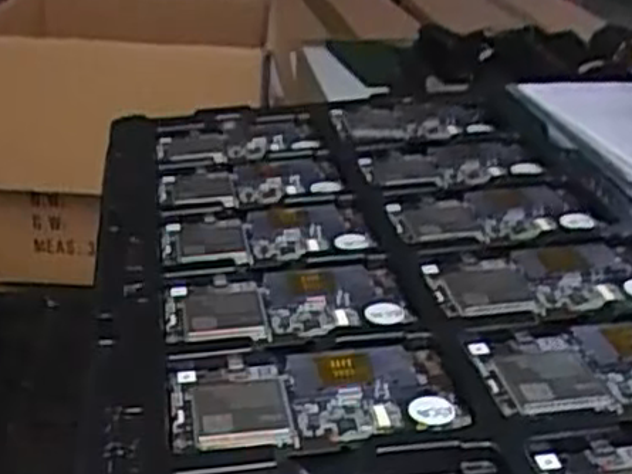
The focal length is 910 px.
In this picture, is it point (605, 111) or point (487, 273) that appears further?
point (605, 111)

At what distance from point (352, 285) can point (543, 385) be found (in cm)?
12.6

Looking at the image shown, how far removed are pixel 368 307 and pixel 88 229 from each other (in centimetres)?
73.7

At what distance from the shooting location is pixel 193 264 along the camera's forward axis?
1.697 ft

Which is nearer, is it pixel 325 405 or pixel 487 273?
pixel 325 405

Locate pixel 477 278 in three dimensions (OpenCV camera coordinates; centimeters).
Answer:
(9.1, 2.3, 51.4)

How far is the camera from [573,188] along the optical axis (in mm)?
607

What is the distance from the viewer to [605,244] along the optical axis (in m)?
0.543

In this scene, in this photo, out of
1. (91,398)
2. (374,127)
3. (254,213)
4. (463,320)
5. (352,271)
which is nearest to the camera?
(463,320)

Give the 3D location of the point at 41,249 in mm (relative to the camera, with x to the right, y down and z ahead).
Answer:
(-352, 16, 1159)

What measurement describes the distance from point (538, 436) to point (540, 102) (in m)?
0.515

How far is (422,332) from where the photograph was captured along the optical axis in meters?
0.455

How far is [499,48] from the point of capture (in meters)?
0.941

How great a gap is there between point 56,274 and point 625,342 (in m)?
0.857

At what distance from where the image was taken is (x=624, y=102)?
0.796 m

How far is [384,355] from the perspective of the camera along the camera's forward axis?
43.3 cm

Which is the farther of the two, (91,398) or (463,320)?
(91,398)

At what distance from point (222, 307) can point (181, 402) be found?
83 millimetres

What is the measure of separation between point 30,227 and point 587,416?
0.889m

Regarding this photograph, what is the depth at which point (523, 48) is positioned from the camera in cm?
95.2

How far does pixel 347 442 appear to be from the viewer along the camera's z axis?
0.382m

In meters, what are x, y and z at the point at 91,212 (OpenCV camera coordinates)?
(-0.278, -0.031, 1.121)

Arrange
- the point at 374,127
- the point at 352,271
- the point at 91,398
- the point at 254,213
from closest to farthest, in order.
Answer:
the point at 352,271 < the point at 254,213 < the point at 374,127 < the point at 91,398
